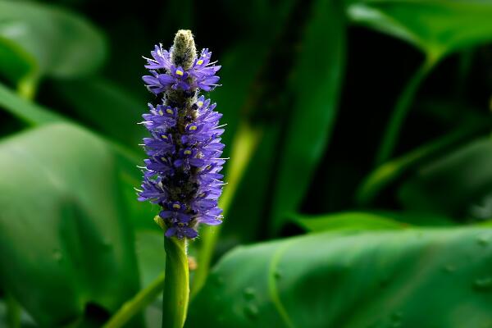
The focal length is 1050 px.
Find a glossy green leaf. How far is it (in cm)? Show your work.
Pixel: (369, 220)
Opposite edges: (292, 220), (454, 222)
Apparent size = √((454 − 292)² + (222 − 220)²) = 162 px
Physical size ≈ 7.4 cm
Distance = focal length × physical size / apparent size = 1050 × 7.4 / 162 = 48.0 cm
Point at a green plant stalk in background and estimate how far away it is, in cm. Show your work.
Pixel: (402, 111)
Opposite edges: (376, 166), (429, 56)
Apparent size = √((429 − 376)² + (166 − 56)²) = 122 px
Physical size ≈ 6.7 cm
Distance = focal length × physical size / apparent size = 1050 × 6.7 / 122 = 57.7 cm
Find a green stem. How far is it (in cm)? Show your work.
Pixel: (225, 200)
Opposite edges: (191, 297), (250, 128)
Apparent size = √((250 − 191)² + (297 − 128)²) = 179 px
Physical size ≈ 9.6 cm
Distance = focal length × physical size / apparent size = 1050 × 9.6 / 179 = 56.3 cm
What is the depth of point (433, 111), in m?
0.679
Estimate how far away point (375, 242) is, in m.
0.402
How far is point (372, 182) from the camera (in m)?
0.580
